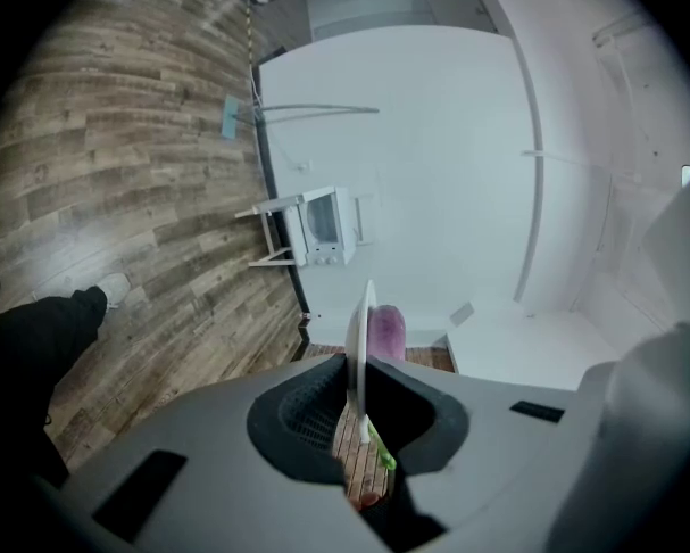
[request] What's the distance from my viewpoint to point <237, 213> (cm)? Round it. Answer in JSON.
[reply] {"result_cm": 99}
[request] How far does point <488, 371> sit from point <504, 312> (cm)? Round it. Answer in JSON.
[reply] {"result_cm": 61}
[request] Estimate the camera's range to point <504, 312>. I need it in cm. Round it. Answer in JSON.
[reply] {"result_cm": 117}
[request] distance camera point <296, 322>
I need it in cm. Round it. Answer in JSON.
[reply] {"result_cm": 163}
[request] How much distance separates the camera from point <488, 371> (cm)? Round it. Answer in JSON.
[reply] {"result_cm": 88}
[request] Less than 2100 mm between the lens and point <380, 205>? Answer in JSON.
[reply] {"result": true}
